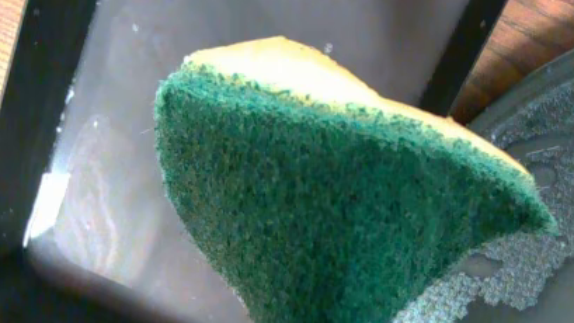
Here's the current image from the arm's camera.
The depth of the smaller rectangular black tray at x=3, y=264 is 264 millimetres.
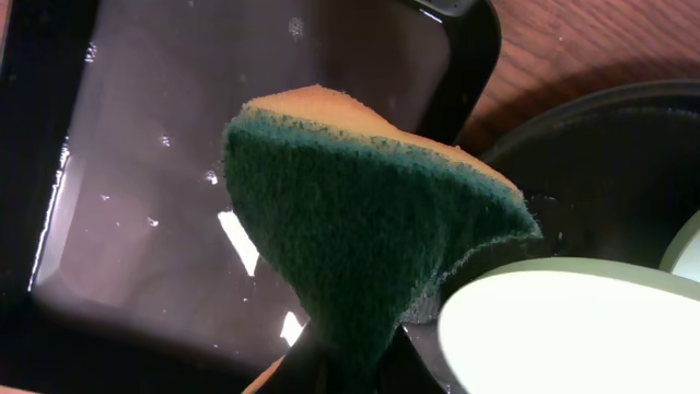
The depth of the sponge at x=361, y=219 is 65 millimetres.
